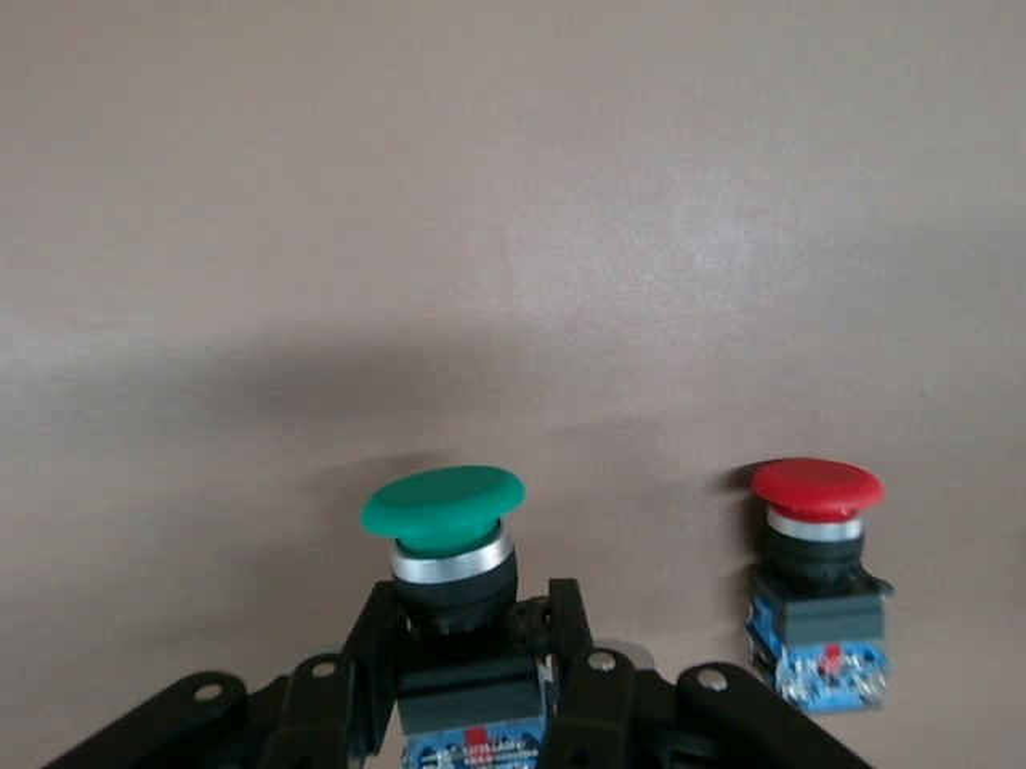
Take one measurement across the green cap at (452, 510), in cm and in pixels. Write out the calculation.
Physical size ≈ 4.0 cm
Opposite edges: (365, 530), (525, 494)
Apparent size = √((525 - 365)² + (530 - 494)²) = 164 px
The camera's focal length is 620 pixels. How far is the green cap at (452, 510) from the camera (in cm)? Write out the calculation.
Depth = focal length × physical size / apparent size = 620 × 4.0 / 164 = 15.1 cm
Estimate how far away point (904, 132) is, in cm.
20.8
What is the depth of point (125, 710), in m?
0.222
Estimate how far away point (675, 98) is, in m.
0.205
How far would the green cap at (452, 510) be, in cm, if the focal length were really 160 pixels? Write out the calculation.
Depth = focal length × physical size / apparent size = 160 × 4.0 / 164 = 3.9 cm
